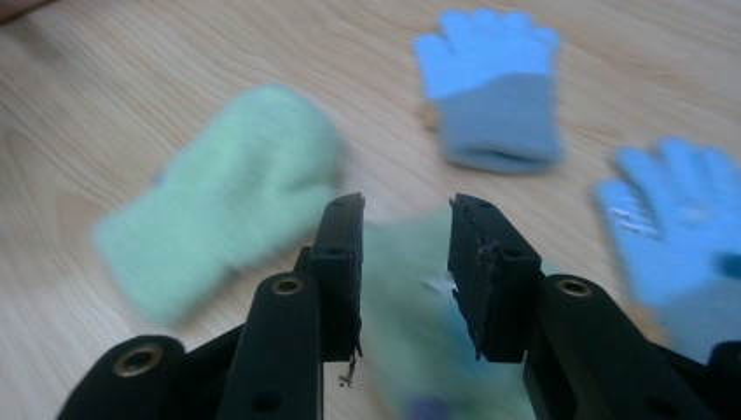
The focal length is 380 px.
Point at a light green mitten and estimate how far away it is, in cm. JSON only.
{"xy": [243, 193], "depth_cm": 16.1}
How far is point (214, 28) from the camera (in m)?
0.248
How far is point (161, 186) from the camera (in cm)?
16.6
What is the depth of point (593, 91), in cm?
22.0
